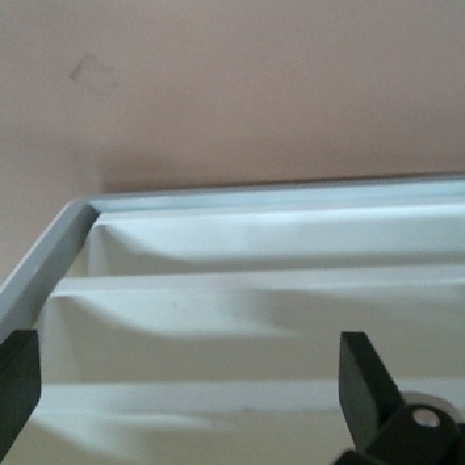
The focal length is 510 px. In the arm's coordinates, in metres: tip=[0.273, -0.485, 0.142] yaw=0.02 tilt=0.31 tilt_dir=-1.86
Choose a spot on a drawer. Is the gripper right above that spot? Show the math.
Drawer: pixel (258, 402)
Going straight down, the gripper lands at: (227, 181)
Offset right in the image ≈ 0.022 m
Offset up in the image ≈ -0.011 m
Image right, in the arm's axes = (cos(yaw), sin(yaw)) = (cos(0.02), sin(0.02)) = (1.000, 0.020)
Image up, in the arm's axes = (-sin(yaw), cos(yaw)) = (-0.020, 1.000)
Move = offset right · image right + offset up · image up = 0.022 · (1.000, 0.020) + (-0.011) · (-0.020, 1.000) = (0.022, -0.011) m
New position = tip + move = (0.273, -0.485) + (0.022, -0.011) = (0.295, -0.496) m
Distance to move = √(0.022² + (-0.011)²) = 0.025 m
Lined up (within 0.02 m)? 0.025 ≥ 0.02, so no
